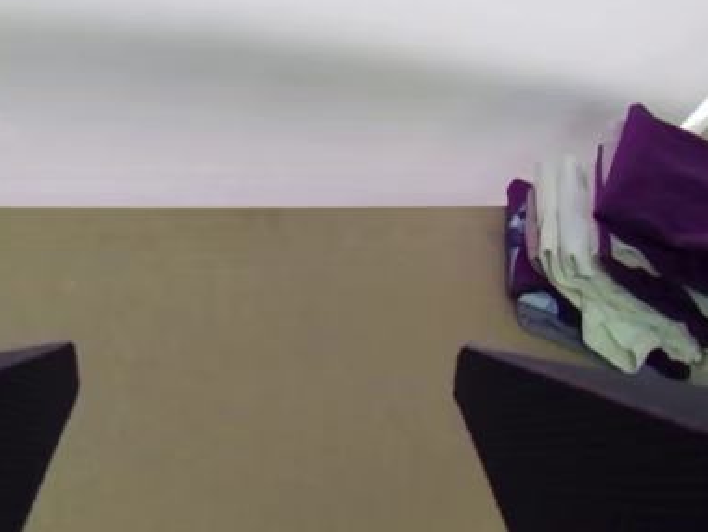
How far away from the viewer does the spot at pixel (517, 449) sit? -> ~0.093 m.
Not the pixel distance, the real one: how far is the spot at pixel (569, 270) from the spot at pixel (478, 506)? -> ~0.272 m.
How much distance lies between the spot at pixel (517, 449) and the spot at pixel (697, 367), point to point? -> ~0.801 m.
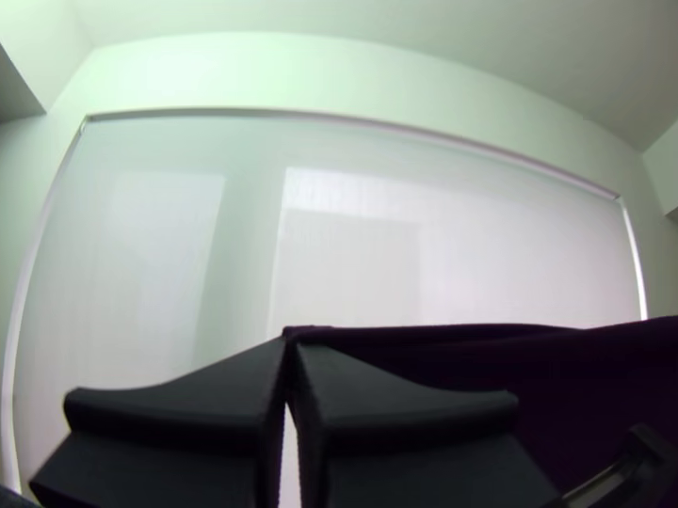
How far away from the viewer does the spot at pixel (174, 44) sit? -> ~0.884 m.
Not the pixel distance, the real one: how far is the spot at pixel (159, 184) from the spot at pixel (104, 151)? -> ~0.240 m.
How much distance lies between the spot at pixel (174, 44) and the spot at pixel (93, 264), point to point? -> ~0.852 m.
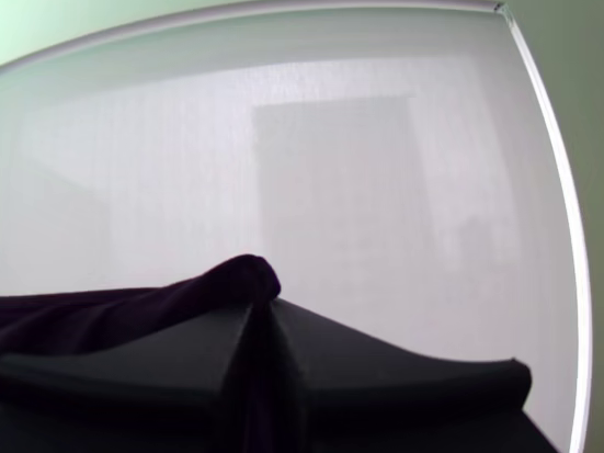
How far away from the viewer does the spot at pixel (196, 229) sit? -> ~0.616 m.
Not the pixel distance, the real one: how far is the spot at pixel (100, 4) from the spot at pixel (25, 231)? -> ~0.571 m.
How much distance lies between the spot at pixel (34, 248) and the spot at pixel (147, 237), point to point? -> ~0.255 m.
